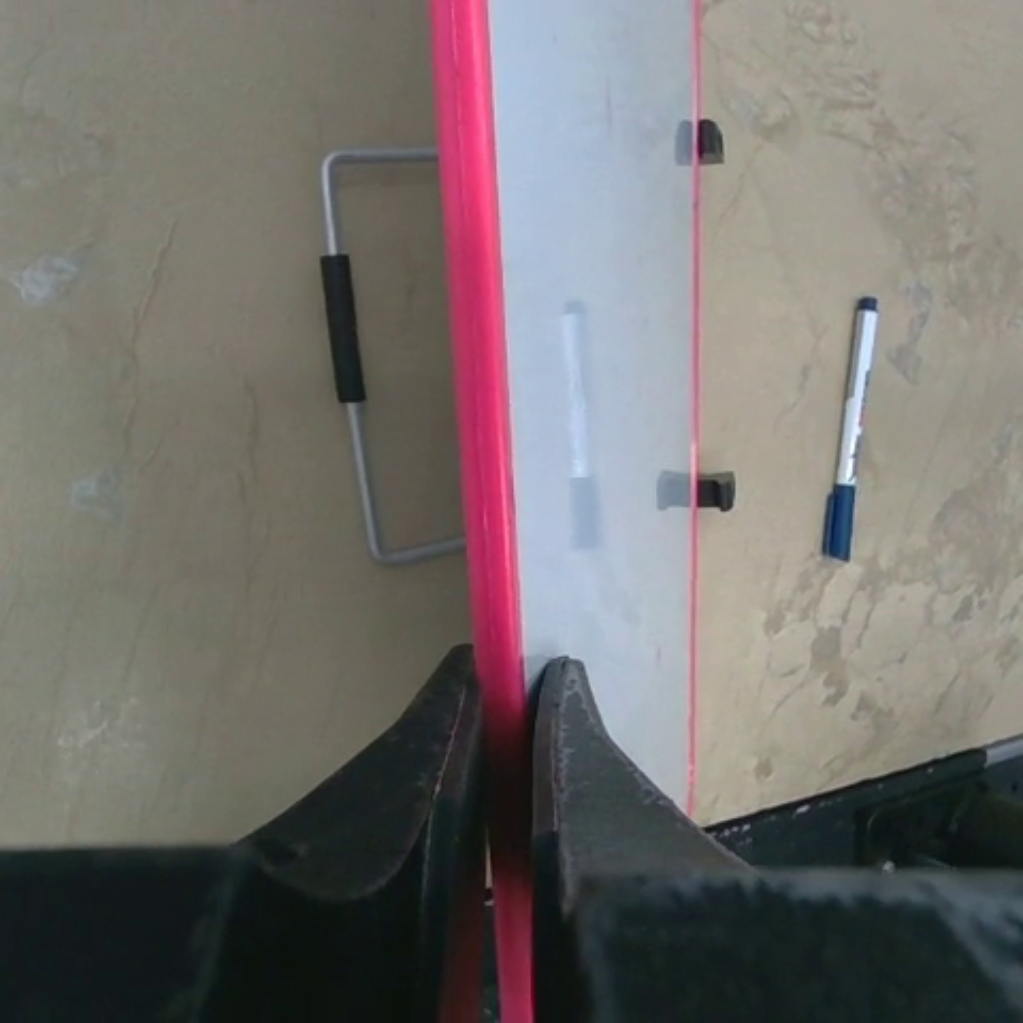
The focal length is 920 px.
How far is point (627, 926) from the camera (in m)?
0.032
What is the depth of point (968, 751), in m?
0.598
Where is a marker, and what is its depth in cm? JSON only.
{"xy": [836, 527], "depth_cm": 49.3}
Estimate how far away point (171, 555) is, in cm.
31.6
